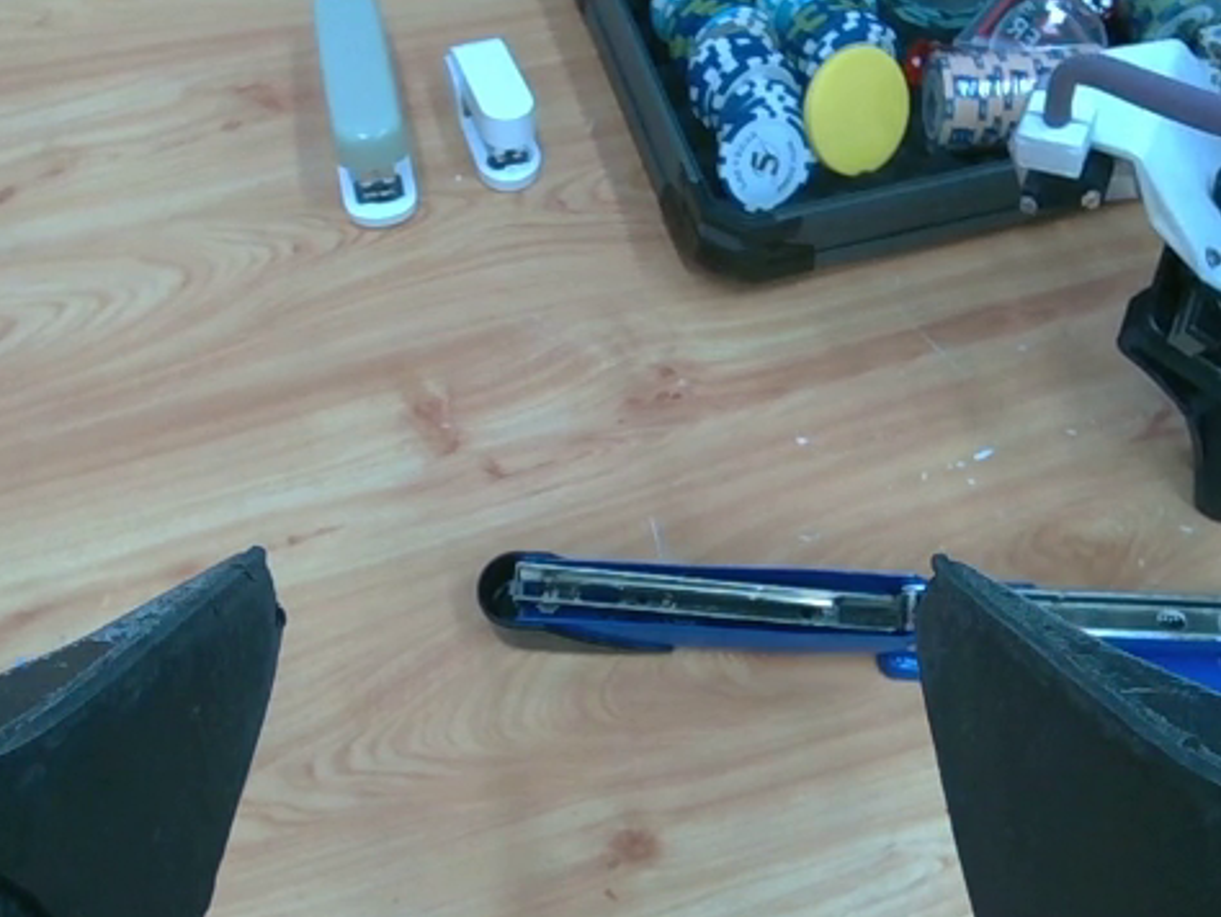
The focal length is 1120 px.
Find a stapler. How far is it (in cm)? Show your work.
Position in the image: (493, 91)
Edge pixels: (481, 42), (514, 188)
Apparent span = sqrt((514 - 481)**2 + (188 - 42)**2) = 150 px
Actual span ~ 6.0 cm
Distance = focal length * actual span / apparent span = 1120 * 6.0 / 150 = 44.8 cm
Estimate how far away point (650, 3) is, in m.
0.47
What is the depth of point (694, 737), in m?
0.37
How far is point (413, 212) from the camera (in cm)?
46.0
